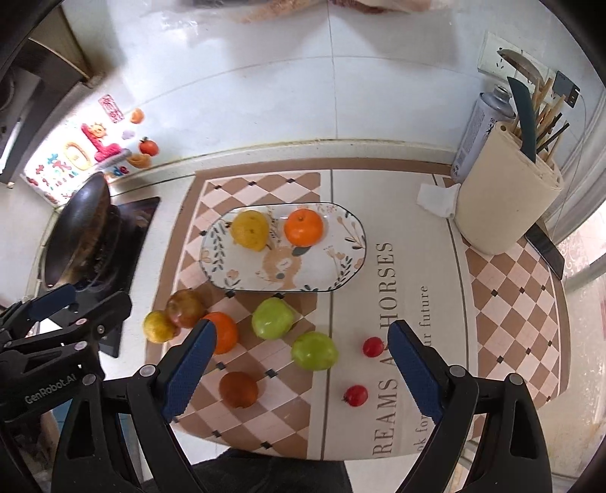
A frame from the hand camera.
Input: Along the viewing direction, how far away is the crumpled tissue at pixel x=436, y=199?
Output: roughly 0.387 m
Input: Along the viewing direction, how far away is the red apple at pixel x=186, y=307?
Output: roughly 0.319 m
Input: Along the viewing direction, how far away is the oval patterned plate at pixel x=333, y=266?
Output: roughly 0.363 m
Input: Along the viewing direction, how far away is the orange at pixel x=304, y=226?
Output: roughly 0.347 m
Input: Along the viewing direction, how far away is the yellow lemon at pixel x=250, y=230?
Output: roughly 0.347 m
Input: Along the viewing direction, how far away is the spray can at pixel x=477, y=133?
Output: roughly 0.284 m
